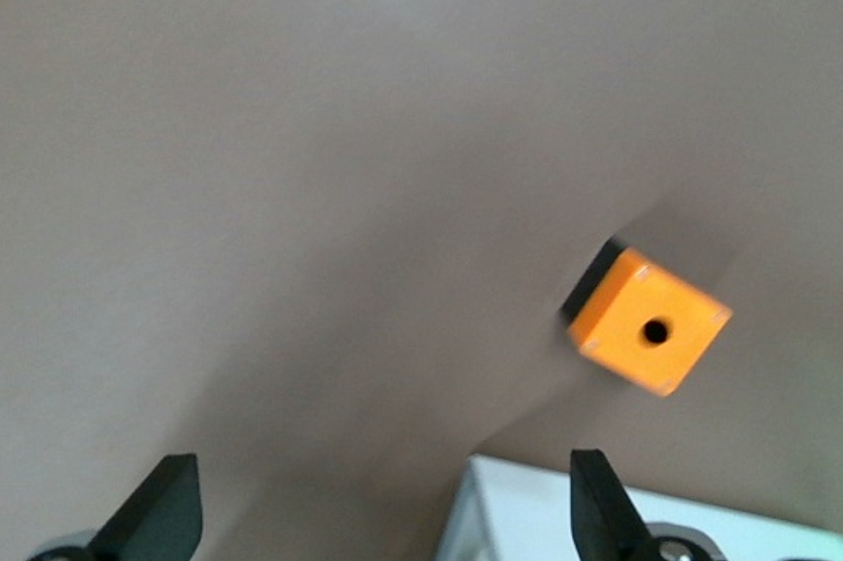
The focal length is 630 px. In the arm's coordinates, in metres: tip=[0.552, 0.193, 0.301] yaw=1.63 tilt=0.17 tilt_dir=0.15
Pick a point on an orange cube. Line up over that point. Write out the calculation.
Orange cube: pixel (648, 322)
Spot straight below the gripper: (399, 197)
Error right in the image ≈ 0.173 m
Error up in the image ≈ -0.082 m
Image right, in the arm's axes = (cos(yaw), sin(yaw)) = (cos(1.63), sin(1.63)) = (-0.059, 0.998)
Image up, in the arm's axes = (-sin(yaw), cos(yaw)) = (-0.998, -0.059)
Move = error right × image right + error up × image up = 0.173 × (-0.059, 0.998) + (-0.082) × (-0.998, -0.059) = (0.072, 0.177) m
Target = tip + move = (0.552, 0.193) + (0.072, 0.177) = (0.624, 0.370) m
Distance to move = √(0.072² + 0.177²) = 0.191 m
Already lined up (within 0.02 m)? 0.191 ≥ 0.02, so no
